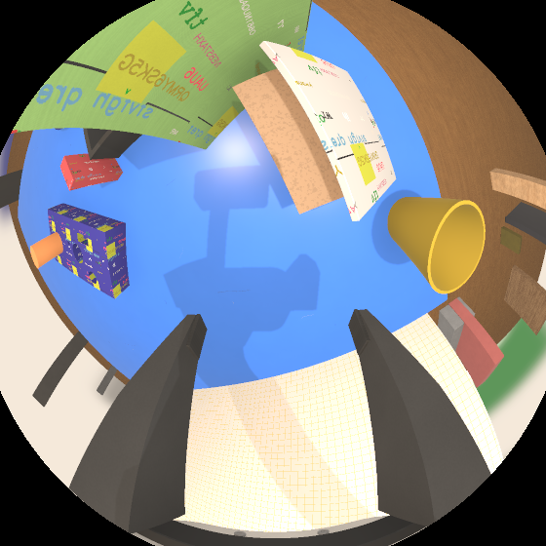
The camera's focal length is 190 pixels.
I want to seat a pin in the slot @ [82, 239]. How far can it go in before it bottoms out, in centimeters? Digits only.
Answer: 1.1
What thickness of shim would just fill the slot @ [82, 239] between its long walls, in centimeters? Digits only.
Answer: 1.4
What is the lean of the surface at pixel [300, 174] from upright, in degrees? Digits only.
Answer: 90
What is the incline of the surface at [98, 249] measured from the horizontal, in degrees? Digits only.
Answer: 0
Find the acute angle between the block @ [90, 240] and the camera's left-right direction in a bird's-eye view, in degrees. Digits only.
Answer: 19
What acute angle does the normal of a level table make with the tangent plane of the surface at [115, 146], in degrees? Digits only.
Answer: 0
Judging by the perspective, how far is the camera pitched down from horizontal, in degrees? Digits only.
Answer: 61
